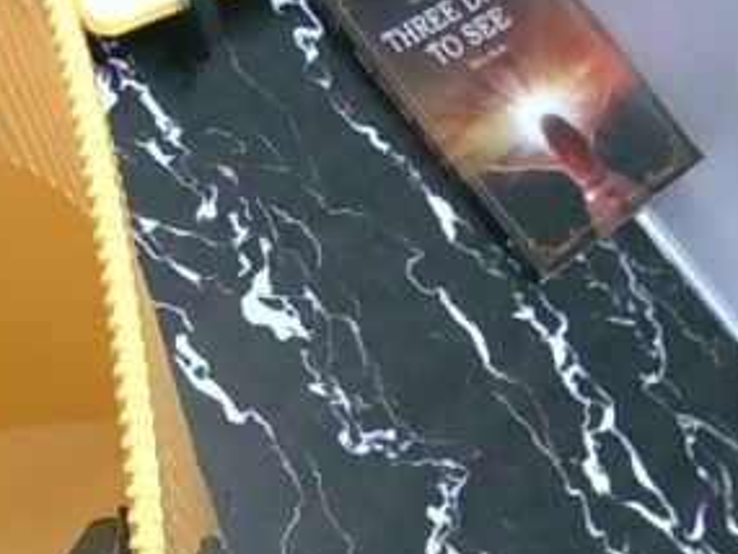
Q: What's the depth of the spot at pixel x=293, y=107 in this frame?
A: 0.629 meters
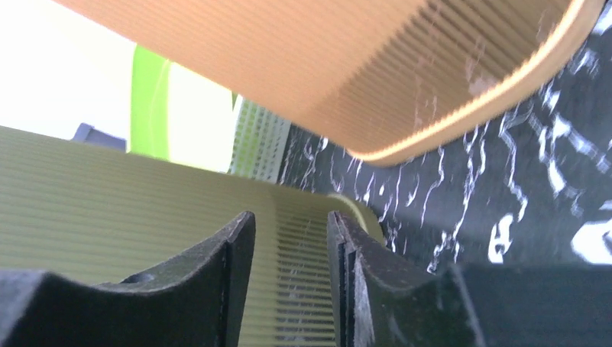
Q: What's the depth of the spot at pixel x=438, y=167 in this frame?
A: 0.268 meters
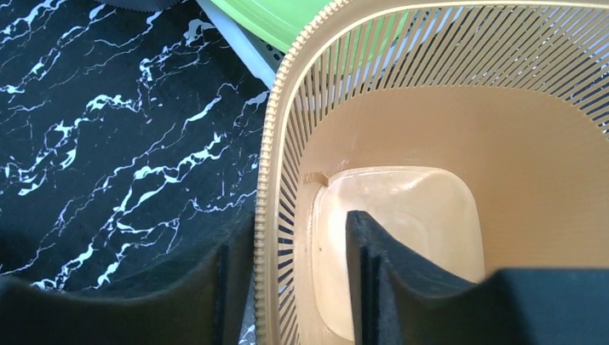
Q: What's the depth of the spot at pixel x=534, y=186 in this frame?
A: 0.313 meters
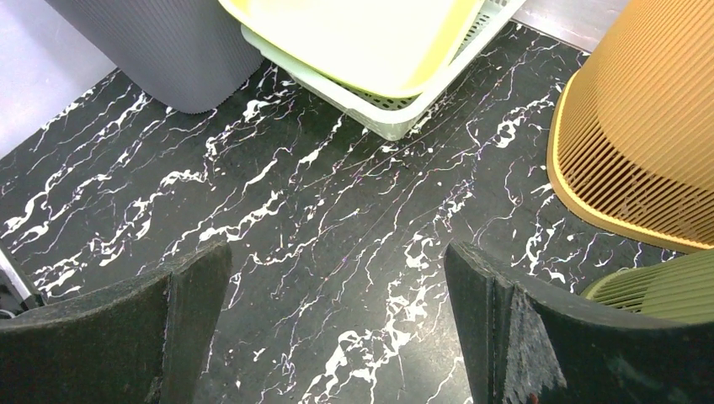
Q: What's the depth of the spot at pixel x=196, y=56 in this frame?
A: 0.454 meters
